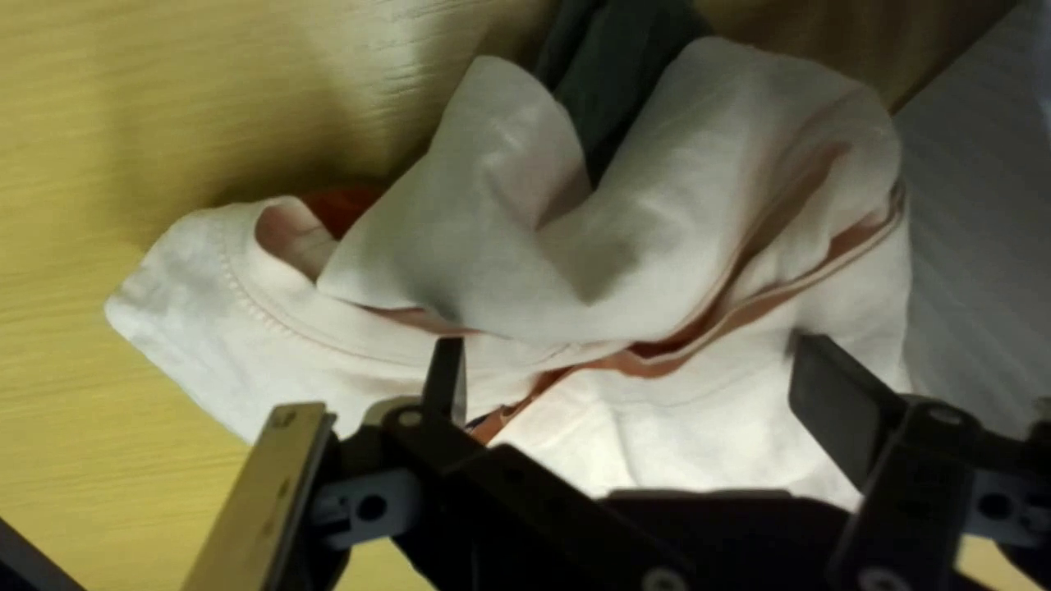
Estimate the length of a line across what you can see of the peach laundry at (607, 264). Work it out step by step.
True size ≈ 22.3 cm
Edges: (156, 241), (911, 280)
Apparent size = √((911 - 156)² + (280 - 241)²) = 756 px
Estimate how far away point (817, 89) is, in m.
0.154
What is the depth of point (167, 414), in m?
0.303
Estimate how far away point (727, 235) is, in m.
0.153
